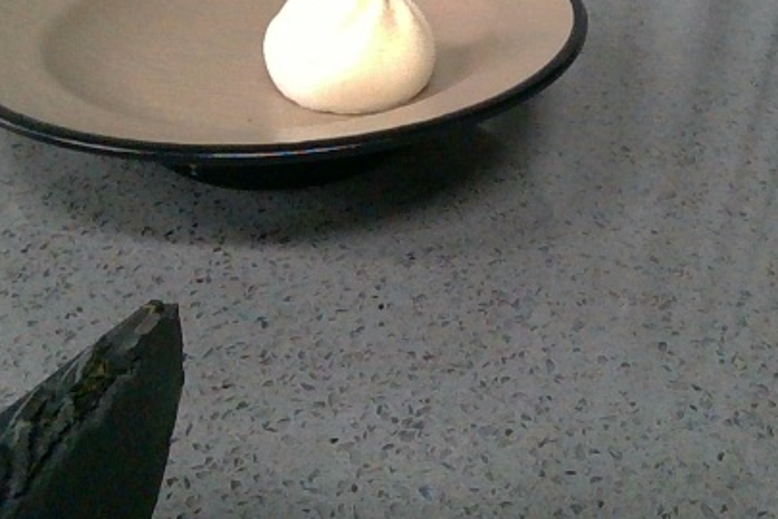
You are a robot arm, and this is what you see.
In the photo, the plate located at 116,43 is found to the left of the gripper.
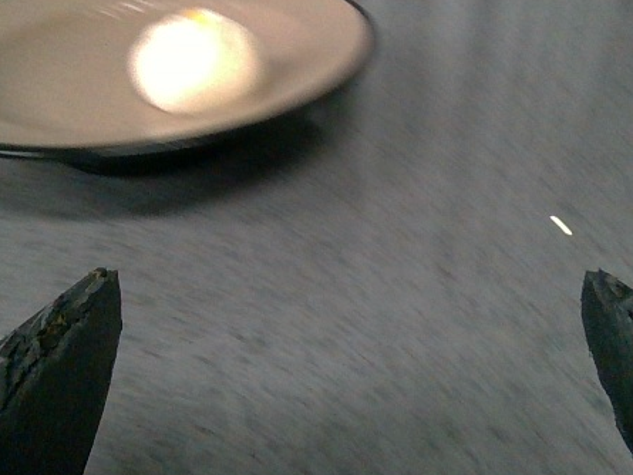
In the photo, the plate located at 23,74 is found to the left of the gripper.
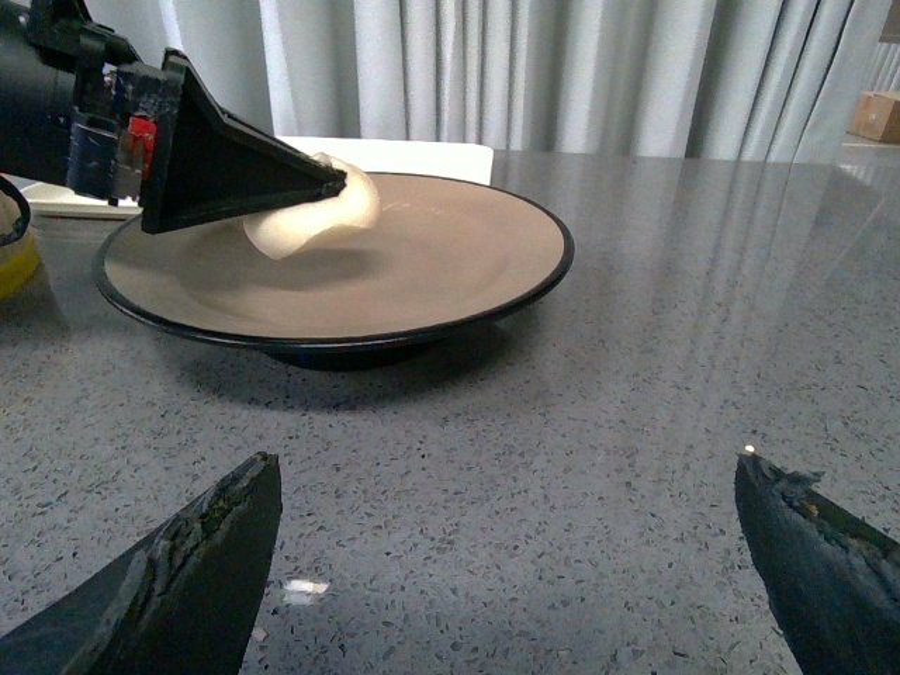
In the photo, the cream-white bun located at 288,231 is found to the left of the gripper.
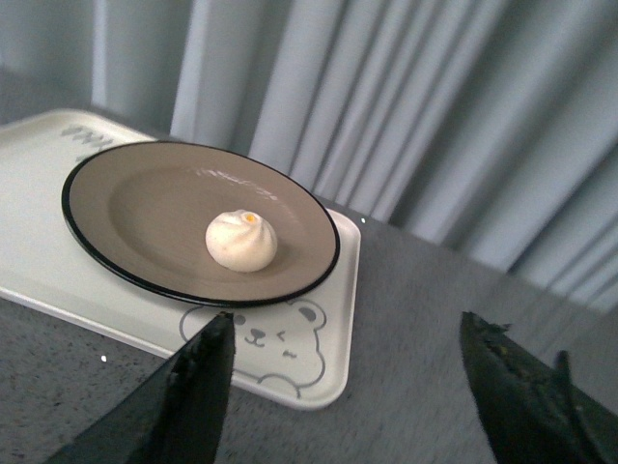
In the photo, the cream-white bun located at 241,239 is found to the left of the gripper.
